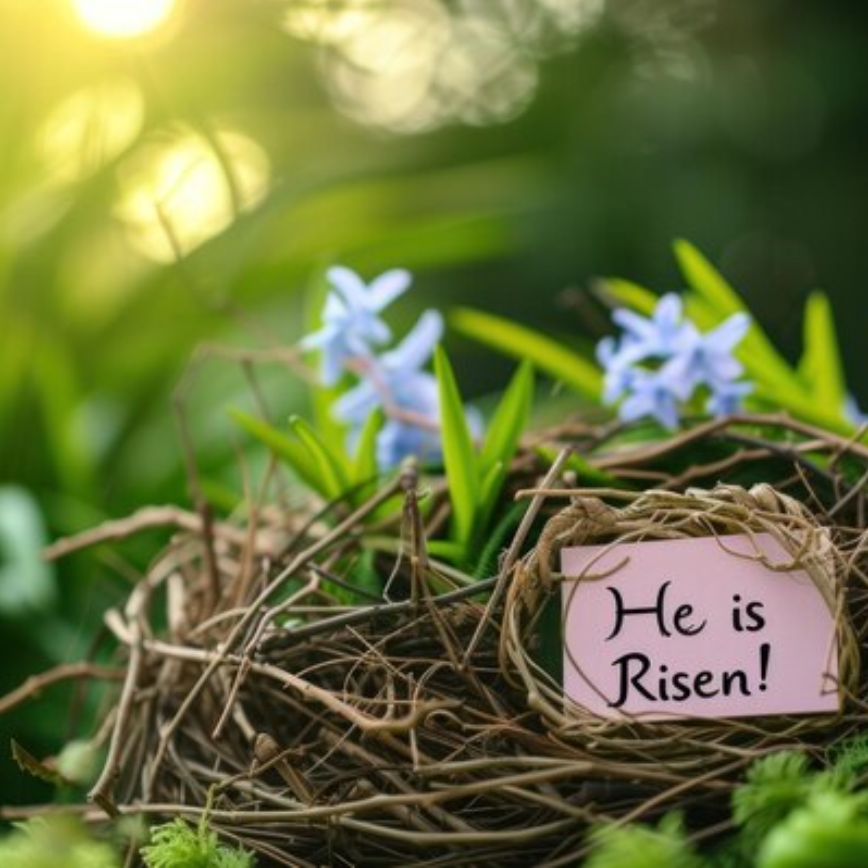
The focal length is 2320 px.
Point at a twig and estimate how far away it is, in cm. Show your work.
Position in the image: (194, 481)
Edges: (192, 355), (214, 608)
Size in the image = sqrt((214 - 192)^2 + (608 - 355)^2) = 254 px
Actual size ≈ 7.3 cm
Distance from the camera = focal length * actual size / size in the image = 2320 * 7.3 / 254 = 66.7 cm
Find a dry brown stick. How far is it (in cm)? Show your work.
Position in the image: (262, 603)
Edges: (155, 762), (392, 479)
Size in the image = sqrt((392 - 155)^2 + (762 - 479)^2) = 369 px
Actual size ≈ 10.1 cm
Distance from the camera = focal length * actual size / size in the image = 2320 * 10.1 / 369 = 63.5 cm
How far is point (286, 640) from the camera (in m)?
0.61
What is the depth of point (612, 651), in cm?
58.1
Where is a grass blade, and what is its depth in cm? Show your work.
Position in the image: (457, 451)
Edges: (440, 346), (466, 547)
Size in the image = sqrt((466 - 440)^2 + (547 - 346)^2) = 203 px
Actual size ≈ 5.6 cm
Distance from the camera = focal length * actual size / size in the image = 2320 * 5.6 / 203 = 64.0 cm
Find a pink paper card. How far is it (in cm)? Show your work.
Position in the image: (695, 631)
Edges: (564, 616), (836, 645)
Size in the image = sqrt((836 - 564)^2 + (645 - 616)^2) = 274 px
Actual size ≈ 6.8 cm
Distance from the camera = focal length * actual size / size in the image = 2320 * 6.8 / 274 = 57.6 cm
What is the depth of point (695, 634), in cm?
57.8
